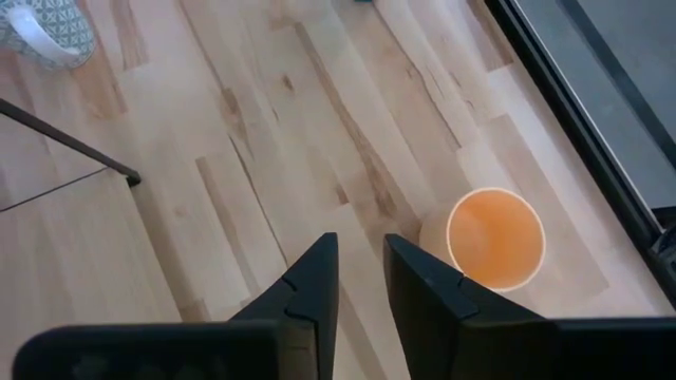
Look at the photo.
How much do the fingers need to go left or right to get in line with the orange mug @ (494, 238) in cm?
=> 14.8 cm right
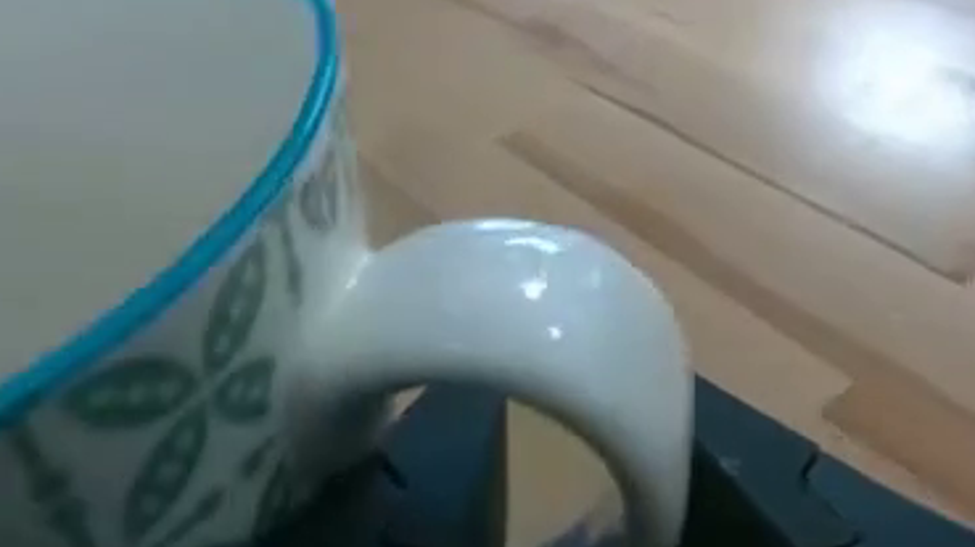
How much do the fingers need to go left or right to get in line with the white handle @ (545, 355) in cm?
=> 0.7 cm left
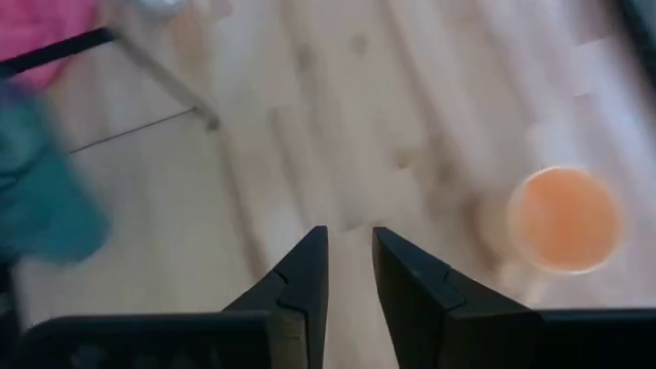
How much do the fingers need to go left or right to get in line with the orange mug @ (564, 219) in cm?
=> 21.4 cm right
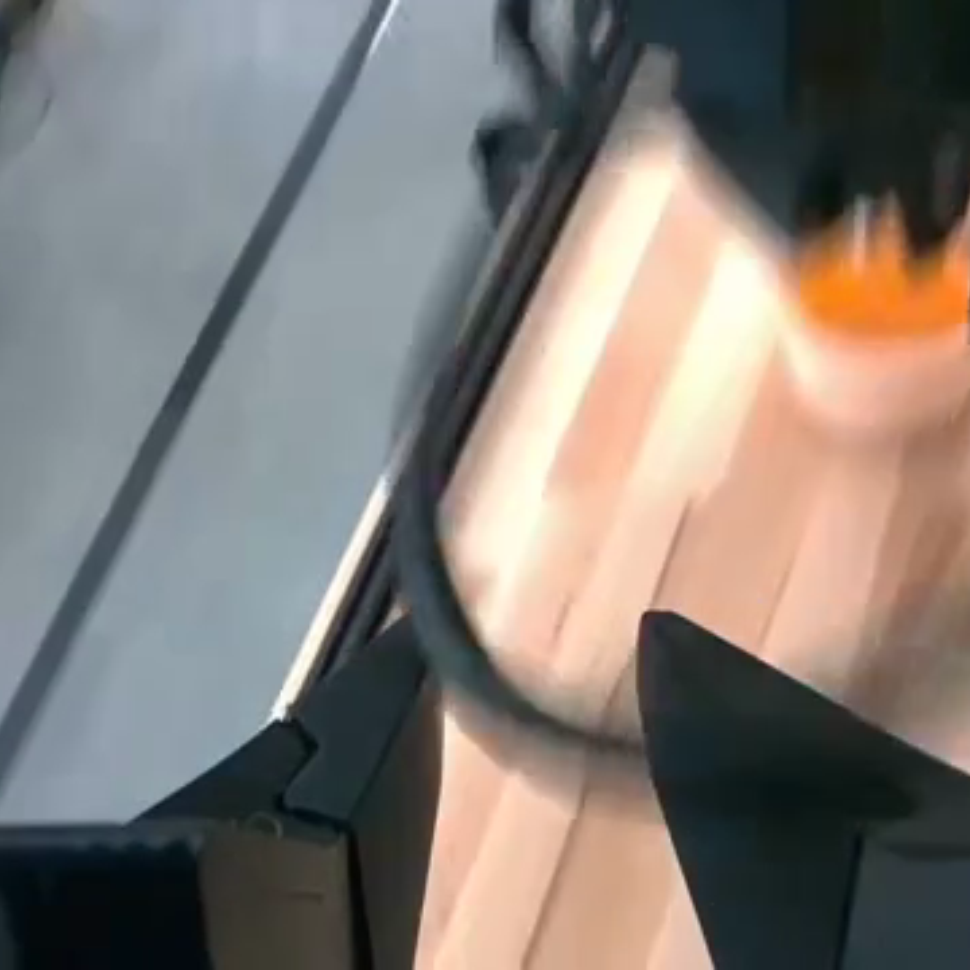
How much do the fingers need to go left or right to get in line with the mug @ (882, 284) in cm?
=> 14.7 cm right
